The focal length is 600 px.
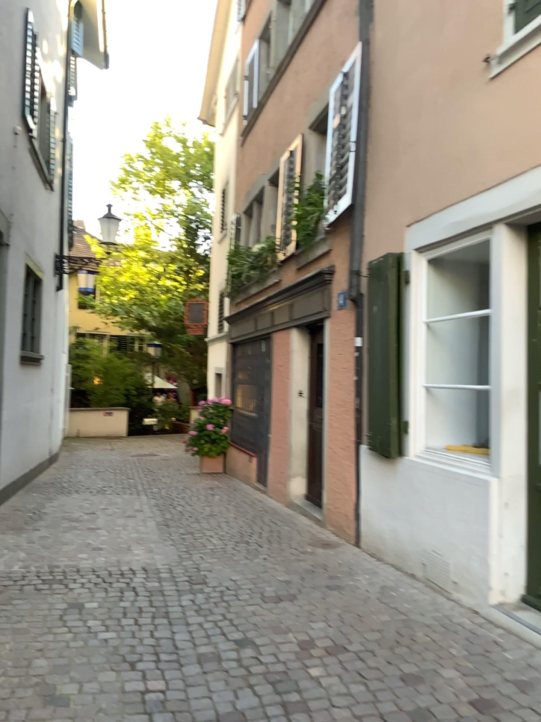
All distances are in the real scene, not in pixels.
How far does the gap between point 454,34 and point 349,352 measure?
241 centimetres

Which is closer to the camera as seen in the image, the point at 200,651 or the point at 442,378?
the point at 200,651

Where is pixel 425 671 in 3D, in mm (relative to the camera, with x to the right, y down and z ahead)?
(725, 1477, 2783)

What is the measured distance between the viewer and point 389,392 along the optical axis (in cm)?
458

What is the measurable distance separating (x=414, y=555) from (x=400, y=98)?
3373 mm

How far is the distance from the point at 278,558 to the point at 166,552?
90 centimetres

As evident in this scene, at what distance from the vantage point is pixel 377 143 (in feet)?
15.8

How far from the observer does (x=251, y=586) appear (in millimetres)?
3951

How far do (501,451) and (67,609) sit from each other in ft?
8.81

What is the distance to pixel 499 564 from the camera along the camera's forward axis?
348 centimetres

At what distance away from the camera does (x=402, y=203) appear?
446cm

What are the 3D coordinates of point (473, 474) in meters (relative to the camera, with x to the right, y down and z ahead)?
(1.25, 0.74, 3.66)

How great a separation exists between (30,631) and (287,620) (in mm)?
1378

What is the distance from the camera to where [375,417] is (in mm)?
4715

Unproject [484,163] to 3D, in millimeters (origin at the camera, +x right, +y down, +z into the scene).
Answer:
(1299, -1142, 3613)

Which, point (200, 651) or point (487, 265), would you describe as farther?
point (487, 265)

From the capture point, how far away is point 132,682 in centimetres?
265

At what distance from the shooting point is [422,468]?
13.6 feet

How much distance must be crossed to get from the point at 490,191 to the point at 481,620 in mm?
2456

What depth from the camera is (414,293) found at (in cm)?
439
